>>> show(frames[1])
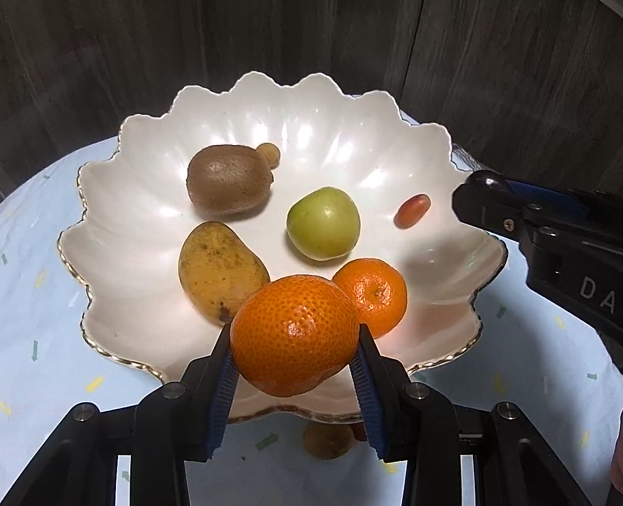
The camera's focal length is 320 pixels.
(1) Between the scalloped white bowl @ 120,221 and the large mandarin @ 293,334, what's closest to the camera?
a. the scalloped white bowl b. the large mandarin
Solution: b
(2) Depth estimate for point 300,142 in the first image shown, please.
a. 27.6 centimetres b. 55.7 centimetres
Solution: a
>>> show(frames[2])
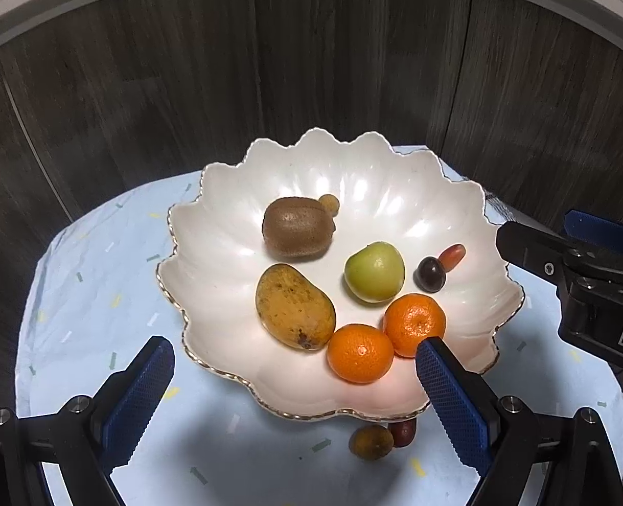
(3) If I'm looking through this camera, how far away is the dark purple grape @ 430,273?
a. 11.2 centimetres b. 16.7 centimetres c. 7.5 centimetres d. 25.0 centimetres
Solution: d
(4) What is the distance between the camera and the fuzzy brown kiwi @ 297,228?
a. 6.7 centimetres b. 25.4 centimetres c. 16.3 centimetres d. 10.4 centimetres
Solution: b
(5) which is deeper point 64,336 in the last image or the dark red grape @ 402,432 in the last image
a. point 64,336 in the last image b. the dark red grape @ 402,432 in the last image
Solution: a
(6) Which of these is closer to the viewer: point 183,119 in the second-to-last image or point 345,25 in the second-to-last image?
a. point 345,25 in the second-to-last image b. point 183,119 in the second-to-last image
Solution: b
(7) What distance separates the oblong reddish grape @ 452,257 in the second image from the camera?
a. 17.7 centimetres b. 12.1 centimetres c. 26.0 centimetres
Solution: c
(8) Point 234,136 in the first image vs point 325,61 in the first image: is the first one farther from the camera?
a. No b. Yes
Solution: a
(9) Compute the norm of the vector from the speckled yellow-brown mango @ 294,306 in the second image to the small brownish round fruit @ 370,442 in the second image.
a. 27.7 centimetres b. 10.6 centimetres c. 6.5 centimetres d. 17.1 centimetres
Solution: b
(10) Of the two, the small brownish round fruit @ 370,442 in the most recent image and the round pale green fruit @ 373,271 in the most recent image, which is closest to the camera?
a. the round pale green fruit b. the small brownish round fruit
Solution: b
